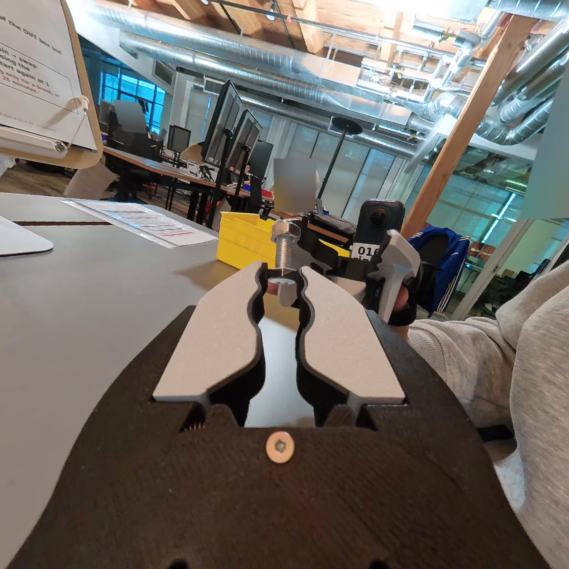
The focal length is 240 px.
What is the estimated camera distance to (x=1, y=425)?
0.145 m

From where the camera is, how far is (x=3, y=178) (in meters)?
2.721

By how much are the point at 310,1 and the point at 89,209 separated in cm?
456.0

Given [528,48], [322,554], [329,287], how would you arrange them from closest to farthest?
[322,554] < [329,287] < [528,48]

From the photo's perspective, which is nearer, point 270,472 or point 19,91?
point 270,472

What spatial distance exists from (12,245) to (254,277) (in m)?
0.397

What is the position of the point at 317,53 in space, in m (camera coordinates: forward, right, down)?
(4.135, 0.572, -4.006)

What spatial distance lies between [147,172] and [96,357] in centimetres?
251.8

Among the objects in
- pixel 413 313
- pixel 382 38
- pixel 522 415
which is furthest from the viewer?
pixel 382 38

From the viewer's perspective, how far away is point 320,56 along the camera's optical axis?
4183 mm

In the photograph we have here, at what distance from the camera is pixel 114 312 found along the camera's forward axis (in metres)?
0.270

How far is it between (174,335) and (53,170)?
535.4 centimetres

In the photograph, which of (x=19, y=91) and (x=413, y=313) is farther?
(x=19, y=91)

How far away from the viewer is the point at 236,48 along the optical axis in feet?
13.789

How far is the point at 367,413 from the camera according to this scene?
0.060 m

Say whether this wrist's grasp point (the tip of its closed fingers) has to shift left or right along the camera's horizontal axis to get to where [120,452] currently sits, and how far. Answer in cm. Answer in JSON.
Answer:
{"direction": "left", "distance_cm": 3.5}

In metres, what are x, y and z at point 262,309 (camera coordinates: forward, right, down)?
(0.107, -0.010, 0.011)

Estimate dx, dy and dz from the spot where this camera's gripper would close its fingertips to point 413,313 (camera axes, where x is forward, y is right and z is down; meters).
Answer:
(0.041, 0.102, 0.032)

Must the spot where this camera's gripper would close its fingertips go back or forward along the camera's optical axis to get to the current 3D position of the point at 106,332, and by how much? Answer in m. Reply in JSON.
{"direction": "forward", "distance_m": 0.094}

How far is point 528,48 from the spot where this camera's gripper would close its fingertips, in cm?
379.0

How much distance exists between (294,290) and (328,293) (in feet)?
0.286

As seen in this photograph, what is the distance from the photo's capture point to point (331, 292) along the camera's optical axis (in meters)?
0.103

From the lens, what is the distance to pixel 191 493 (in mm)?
44

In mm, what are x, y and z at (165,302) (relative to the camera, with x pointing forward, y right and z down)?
(321, -160, 24)

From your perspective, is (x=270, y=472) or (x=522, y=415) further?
(x=522, y=415)

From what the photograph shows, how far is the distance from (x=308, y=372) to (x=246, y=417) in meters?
0.167

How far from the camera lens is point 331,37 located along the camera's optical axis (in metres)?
3.838
